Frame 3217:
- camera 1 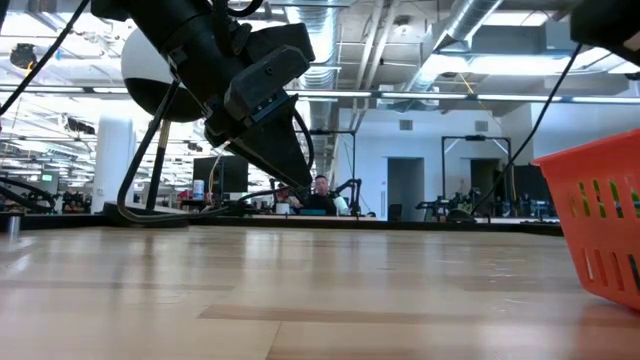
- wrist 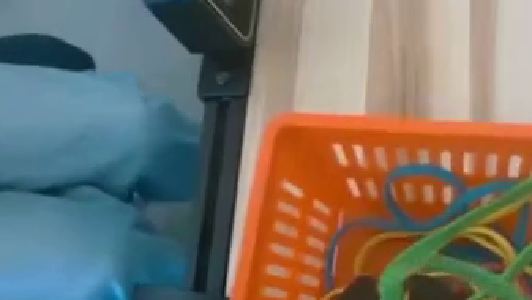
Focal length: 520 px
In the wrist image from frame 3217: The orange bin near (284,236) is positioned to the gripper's left.
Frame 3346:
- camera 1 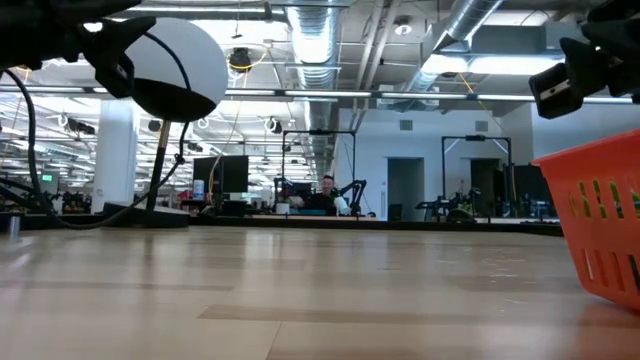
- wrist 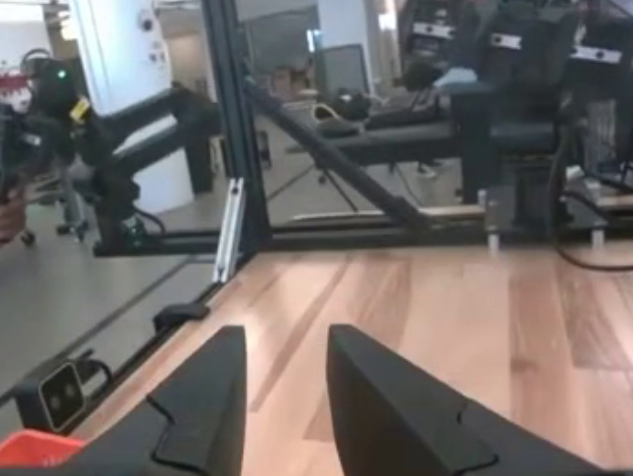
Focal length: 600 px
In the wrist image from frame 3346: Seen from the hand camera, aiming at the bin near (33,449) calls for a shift down.
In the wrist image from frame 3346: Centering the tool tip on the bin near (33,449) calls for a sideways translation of 13.2 cm to the left.
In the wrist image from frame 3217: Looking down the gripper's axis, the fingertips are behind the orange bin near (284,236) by 6.3 cm.
